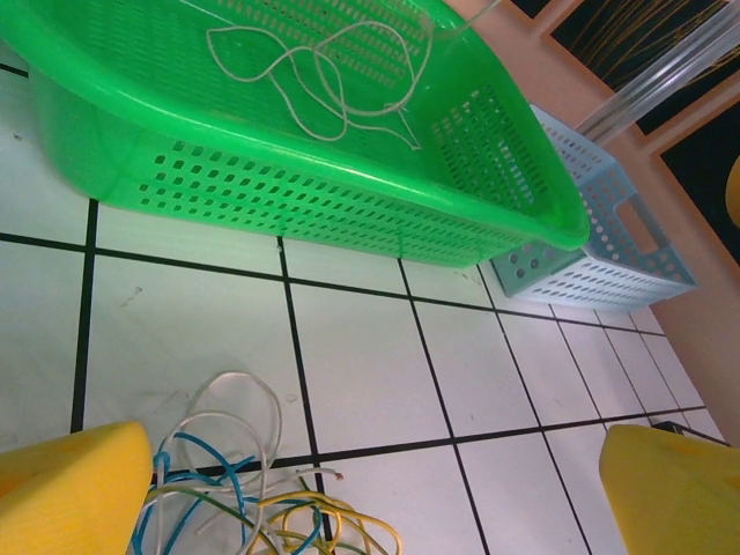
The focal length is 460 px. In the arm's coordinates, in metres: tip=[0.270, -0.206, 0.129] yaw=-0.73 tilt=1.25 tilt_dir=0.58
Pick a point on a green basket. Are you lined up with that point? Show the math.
Green basket: at (147, 126)
Where the gripper would land if lowered vertically: (175, 539)
Error right in the picture ≈ -0.066 m
Error up in the picture ≈ 0.091 m
Picture right, in the arm's axes = (cos(yaw), sin(yaw)) = (cos(-0.73), sin(-0.73)) = (0.745, -0.667)
Picture up, in the arm's axes = (-sin(yaw), cos(yaw)) = (0.667, 0.745)
Move = error right × picture right + error up × picture up = -0.066 × (0.745, -0.667) + 0.091 × (0.667, 0.745) = (0.012, 0.112) m
Goal = tip + move = (0.270, -0.206) + (0.012, 0.112) = (0.282, -0.094) m
Length of the move = √(0.012² + 0.112²) = 0.113 m
Lined up (within 0.02 m)? 0.113 ≥ 0.02, so no
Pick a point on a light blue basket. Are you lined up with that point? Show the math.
Light blue basket: at (607, 274)
Where the gripper would land if lowered vertically: (175, 539)
Error right in the picture ≈ 0.292 m
Error up in the picture ≈ 0.226 m
Picture right, in the arm's axes = (cos(yaw), sin(yaw)) = (cos(-0.73), sin(-0.73)) = (0.745, -0.667)
Picture up, in the arm's axes = (-sin(yaw), cos(yaw)) = (0.667, 0.745)
Move = error right × picture right + error up × picture up = 0.292 × (0.745, -0.667) + 0.226 × (0.667, 0.745) = (0.368, -0.026) m
Goal = tip + move = (0.270, -0.206) + (0.368, -0.026) = (0.638, -0.232) m
Length of the move = √(0.368² + (-0.026)²) = 0.369 m
Lined up (within 0.02 m)? 0.369 ≥ 0.02, so no
